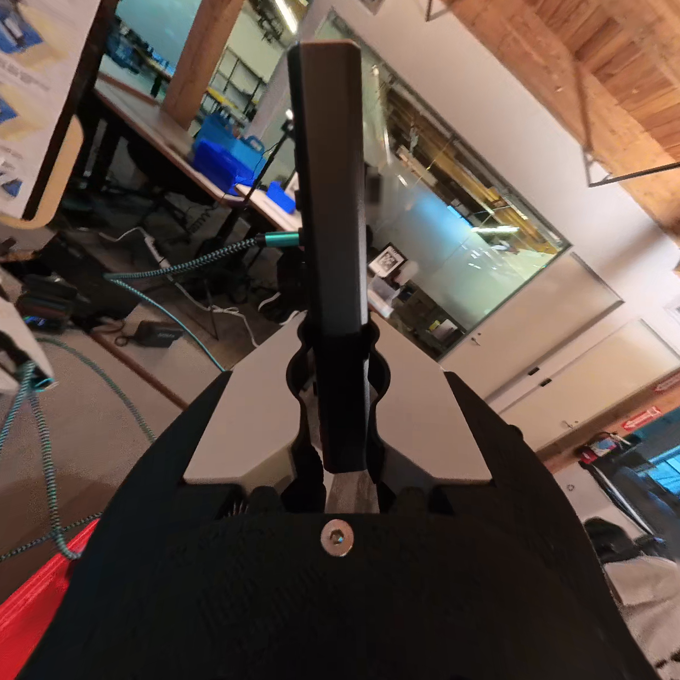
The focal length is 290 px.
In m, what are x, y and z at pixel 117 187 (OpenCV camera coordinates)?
(-1.764, -1.208, 2.260)

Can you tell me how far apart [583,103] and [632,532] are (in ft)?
14.542

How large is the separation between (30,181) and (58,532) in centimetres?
57.7

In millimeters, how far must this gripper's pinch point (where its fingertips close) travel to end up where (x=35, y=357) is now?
224

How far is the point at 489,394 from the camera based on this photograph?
4.220m

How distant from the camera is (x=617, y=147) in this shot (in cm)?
286.1

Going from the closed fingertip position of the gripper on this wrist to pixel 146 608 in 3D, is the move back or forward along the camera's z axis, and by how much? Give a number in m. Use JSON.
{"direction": "back", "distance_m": 0.111}

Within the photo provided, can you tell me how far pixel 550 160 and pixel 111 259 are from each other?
4171 mm

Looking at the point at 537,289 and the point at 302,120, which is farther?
the point at 537,289

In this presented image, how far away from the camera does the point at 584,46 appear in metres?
2.551

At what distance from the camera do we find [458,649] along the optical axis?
0.127ft

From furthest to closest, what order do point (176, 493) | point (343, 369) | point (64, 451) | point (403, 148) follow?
1. point (403, 148)
2. point (64, 451)
3. point (343, 369)
4. point (176, 493)

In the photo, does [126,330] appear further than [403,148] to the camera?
No

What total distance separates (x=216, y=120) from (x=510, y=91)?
117.34 inches

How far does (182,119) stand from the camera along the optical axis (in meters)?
2.466

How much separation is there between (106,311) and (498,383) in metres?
4.524

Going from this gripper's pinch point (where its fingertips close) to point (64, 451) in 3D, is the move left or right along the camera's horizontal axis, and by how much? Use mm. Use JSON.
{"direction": "left", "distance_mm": 446}

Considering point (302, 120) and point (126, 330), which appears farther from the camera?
point (126, 330)

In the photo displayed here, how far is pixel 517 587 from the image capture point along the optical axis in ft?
0.145

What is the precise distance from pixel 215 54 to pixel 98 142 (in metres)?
1.171

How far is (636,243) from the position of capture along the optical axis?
3.185 m

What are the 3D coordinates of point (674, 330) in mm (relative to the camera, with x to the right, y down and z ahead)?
(4003, -108, 3414)

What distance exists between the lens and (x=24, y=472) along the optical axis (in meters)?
0.418

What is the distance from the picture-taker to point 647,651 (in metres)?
1.077

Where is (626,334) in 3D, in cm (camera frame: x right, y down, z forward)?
(355.5, -7.3, 354.2)

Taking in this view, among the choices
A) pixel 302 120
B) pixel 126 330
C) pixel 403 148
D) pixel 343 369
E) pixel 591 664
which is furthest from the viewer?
pixel 403 148

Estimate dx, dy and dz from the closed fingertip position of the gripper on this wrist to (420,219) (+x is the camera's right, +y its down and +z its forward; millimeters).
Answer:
(1013, -1503, 3434)
